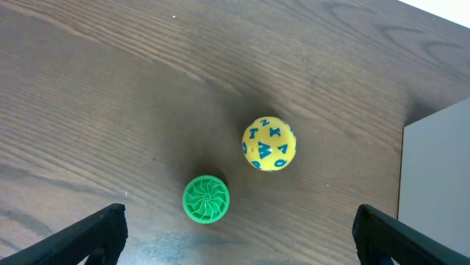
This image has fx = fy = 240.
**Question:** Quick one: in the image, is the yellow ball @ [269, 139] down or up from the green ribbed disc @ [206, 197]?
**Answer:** Up

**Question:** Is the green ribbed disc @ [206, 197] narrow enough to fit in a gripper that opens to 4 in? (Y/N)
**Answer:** Y

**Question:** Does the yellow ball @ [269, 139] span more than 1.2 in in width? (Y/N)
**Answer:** Y

